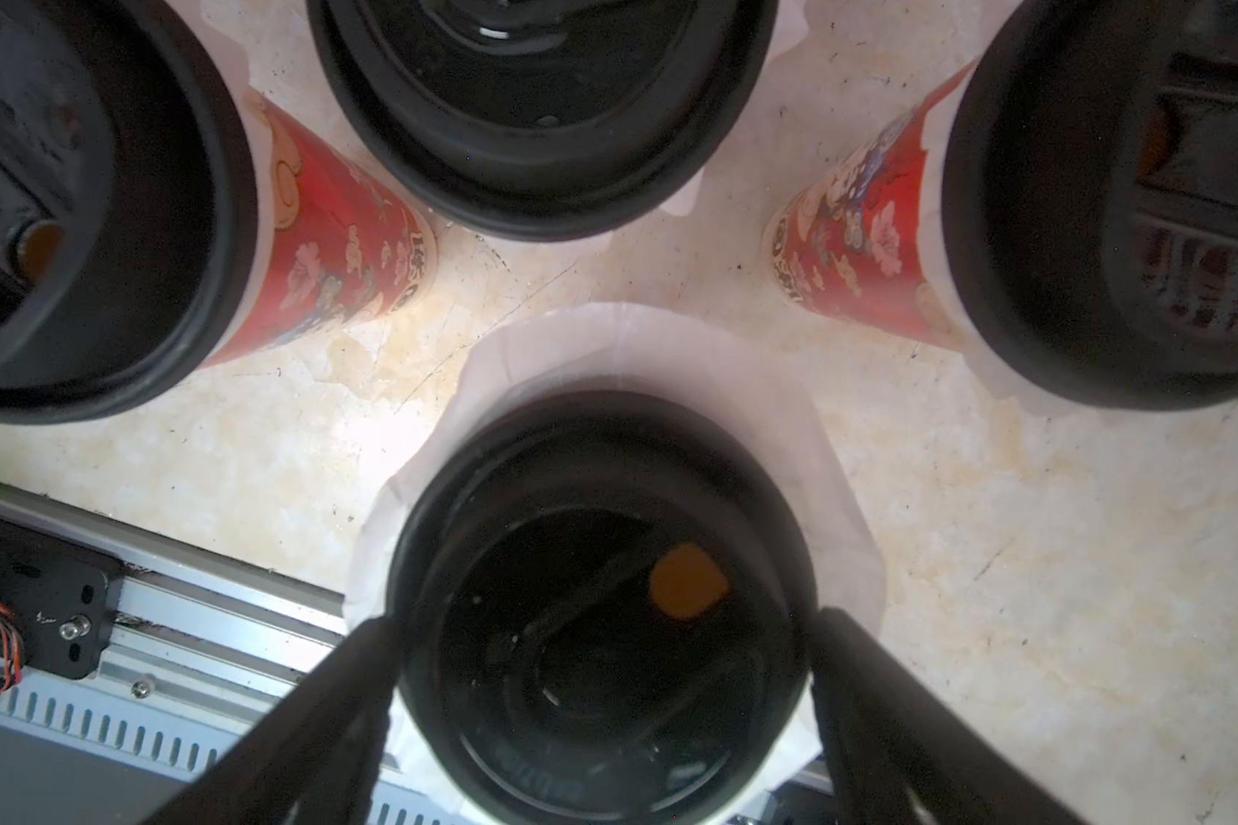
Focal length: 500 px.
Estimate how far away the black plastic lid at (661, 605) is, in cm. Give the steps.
Physical size ≈ 8.1 cm
Opposite edges: (390, 611), (814, 603)
Apparent size = √((814 - 390)² + (611 - 603)²) = 424 px
Depth = focal length × physical size / apparent size = 500 × 8.1 / 424 = 9.6 cm
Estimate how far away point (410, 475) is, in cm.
10.5
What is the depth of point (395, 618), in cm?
9.5
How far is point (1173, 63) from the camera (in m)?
0.083
